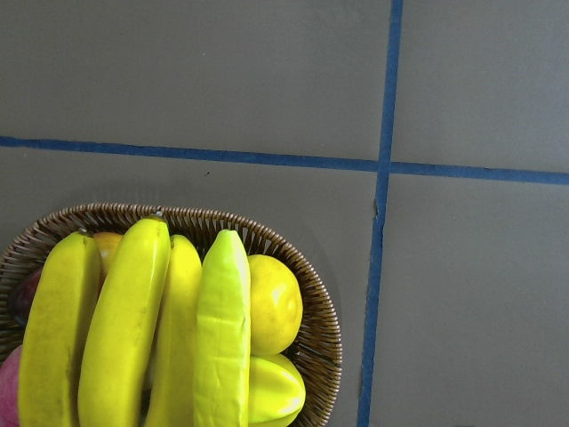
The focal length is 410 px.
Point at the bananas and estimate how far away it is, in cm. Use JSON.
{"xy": [133, 328], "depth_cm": 27.2}
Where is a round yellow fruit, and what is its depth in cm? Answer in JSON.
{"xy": [273, 303], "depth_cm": 29.8}
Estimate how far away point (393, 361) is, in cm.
36.2
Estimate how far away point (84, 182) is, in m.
0.39
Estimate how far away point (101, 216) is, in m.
0.35
